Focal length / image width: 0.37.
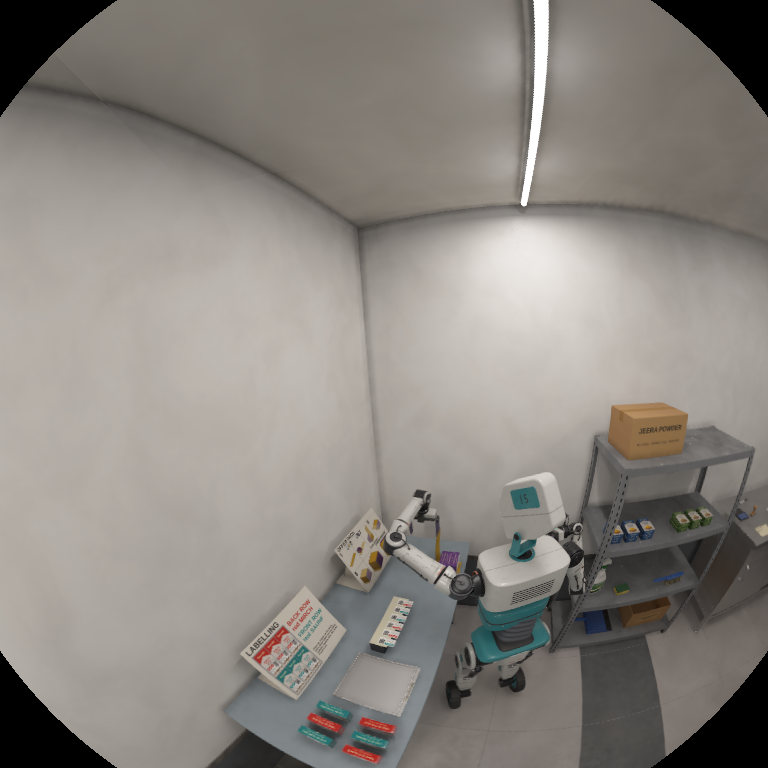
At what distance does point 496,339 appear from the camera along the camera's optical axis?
1399mm

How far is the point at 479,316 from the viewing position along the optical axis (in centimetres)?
141.3

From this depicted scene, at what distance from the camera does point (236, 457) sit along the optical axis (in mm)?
777

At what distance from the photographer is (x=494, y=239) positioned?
51.43 inches

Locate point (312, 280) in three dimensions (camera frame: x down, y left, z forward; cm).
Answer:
(-46.0, 31.8, 117.0)

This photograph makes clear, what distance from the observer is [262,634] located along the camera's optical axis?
64.7 centimetres

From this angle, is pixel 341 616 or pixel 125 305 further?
pixel 341 616

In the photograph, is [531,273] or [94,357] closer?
[94,357]

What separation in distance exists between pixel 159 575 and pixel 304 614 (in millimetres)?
623

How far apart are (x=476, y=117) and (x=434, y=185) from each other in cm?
50.1

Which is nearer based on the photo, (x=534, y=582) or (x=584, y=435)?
(x=534, y=582)

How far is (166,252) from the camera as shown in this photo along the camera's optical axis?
529 mm

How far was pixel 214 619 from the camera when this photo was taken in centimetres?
55.4

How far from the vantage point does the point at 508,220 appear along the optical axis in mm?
1255

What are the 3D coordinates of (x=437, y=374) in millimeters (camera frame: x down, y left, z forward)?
(-53, -298, 1549)

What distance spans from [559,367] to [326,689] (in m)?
1.817

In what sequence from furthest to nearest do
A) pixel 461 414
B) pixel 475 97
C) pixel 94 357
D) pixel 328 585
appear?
1. pixel 461 414
2. pixel 328 585
3. pixel 475 97
4. pixel 94 357

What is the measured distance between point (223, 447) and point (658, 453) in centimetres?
175.7

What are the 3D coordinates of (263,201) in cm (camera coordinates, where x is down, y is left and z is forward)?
(-68.9, 45.5, 84.1)

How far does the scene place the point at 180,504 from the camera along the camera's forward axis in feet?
1.857

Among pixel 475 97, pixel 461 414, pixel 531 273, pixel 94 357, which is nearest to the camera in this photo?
pixel 94 357

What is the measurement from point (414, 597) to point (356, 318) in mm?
1519

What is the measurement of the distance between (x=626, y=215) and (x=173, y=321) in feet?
6.948
